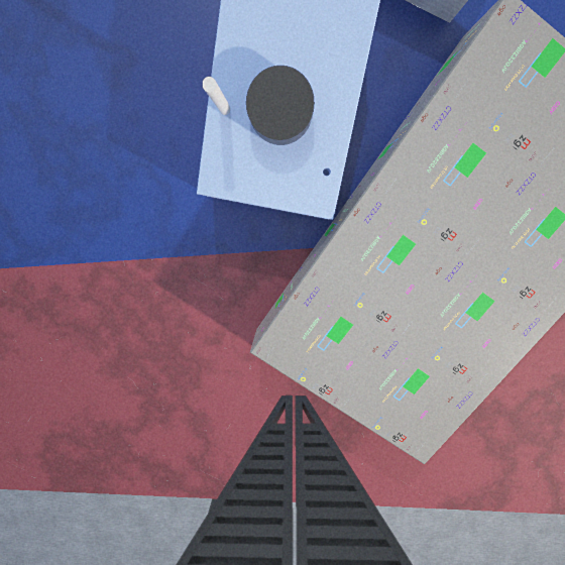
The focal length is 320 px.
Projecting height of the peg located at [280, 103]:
13 mm
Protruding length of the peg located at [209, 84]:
34 mm
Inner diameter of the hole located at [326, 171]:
4 mm
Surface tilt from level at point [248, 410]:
0°
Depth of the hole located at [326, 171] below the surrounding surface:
8 mm
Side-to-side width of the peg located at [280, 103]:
34 mm
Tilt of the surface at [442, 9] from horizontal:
90°
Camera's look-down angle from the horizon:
78°
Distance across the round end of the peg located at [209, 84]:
6 mm
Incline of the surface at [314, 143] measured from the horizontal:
0°
